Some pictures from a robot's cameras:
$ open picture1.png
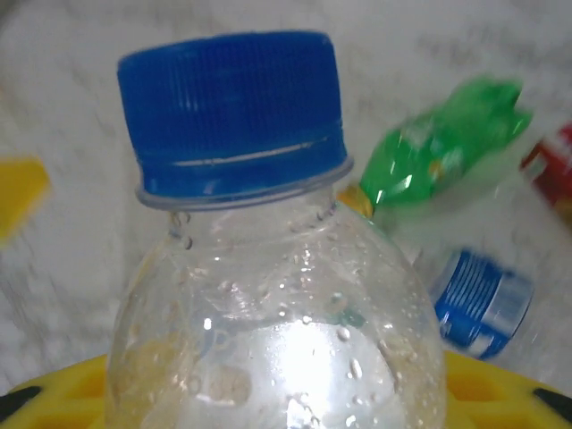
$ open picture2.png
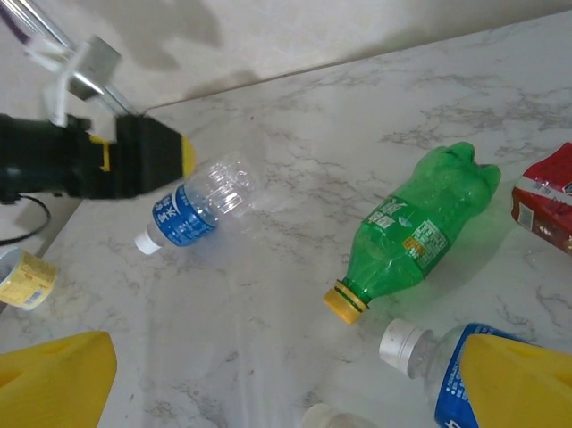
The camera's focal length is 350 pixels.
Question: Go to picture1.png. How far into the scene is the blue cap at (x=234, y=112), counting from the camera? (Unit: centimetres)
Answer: ~6.1cm.

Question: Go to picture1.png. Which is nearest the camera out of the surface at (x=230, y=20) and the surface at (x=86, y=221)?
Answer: The surface at (x=86, y=221).

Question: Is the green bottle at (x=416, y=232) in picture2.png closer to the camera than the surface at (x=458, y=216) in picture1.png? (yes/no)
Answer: Yes.

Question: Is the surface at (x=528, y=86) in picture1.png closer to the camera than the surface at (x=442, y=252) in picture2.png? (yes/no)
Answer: No.

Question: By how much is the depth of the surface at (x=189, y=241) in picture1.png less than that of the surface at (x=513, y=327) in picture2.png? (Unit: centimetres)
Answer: 16.3cm.

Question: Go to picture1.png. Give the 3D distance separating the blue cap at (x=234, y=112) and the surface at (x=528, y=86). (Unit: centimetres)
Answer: ~36.3cm.

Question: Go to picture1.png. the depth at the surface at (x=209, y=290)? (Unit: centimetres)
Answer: ~6.7cm.

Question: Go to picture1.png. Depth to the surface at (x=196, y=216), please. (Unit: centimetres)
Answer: ~6.9cm.

